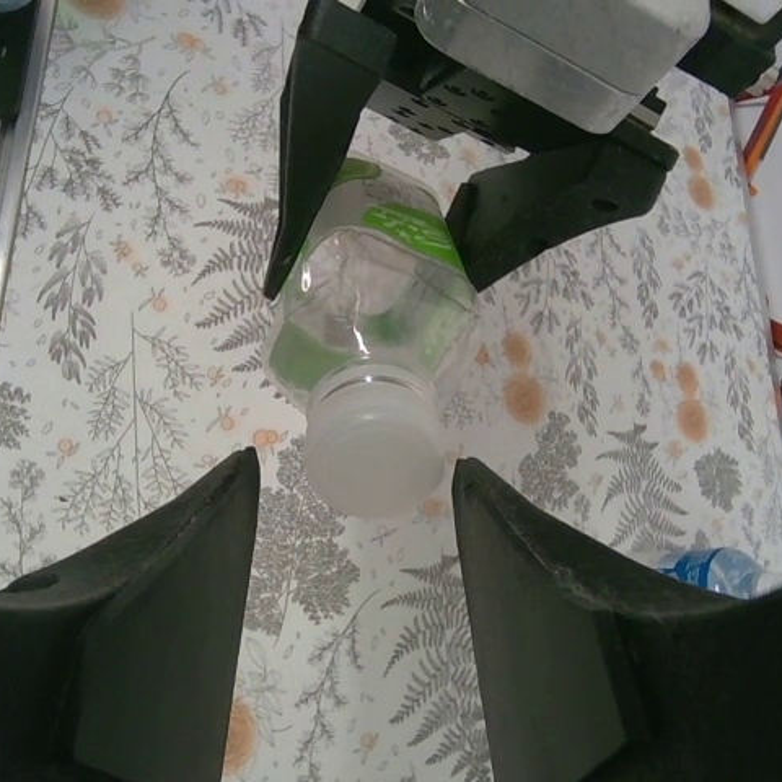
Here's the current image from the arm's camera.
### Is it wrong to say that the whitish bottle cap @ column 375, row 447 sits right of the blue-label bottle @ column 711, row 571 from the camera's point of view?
yes

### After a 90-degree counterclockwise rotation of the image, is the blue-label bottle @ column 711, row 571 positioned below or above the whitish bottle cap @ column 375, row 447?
above

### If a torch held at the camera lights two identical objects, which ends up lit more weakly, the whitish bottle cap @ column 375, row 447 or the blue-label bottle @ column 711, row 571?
the blue-label bottle

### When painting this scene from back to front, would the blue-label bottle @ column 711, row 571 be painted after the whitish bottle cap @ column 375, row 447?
no

